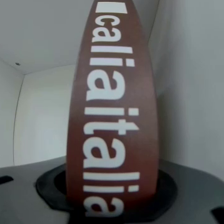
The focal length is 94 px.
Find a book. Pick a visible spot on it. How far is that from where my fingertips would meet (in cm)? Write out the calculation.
Where the fingertips would meet: pixel (100, 152), depth ≈ 10.7 cm
Book: pixel (113, 106), depth ≈ 5.6 cm
Ahead = object depth − fingertip depth = 5.6 − 10.7 = -5.1 cm
Right of the fingertips ≈ 1.2 cm
Down from the fingertips ≈ -5.4 cm
Total distance = √(ahead² + right² + down²) = √((-5.1)² + 1.2² + (-5.4)²) = 7.5 cm
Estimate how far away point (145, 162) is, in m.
0.048
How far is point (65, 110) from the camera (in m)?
0.201
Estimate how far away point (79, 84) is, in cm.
6.0
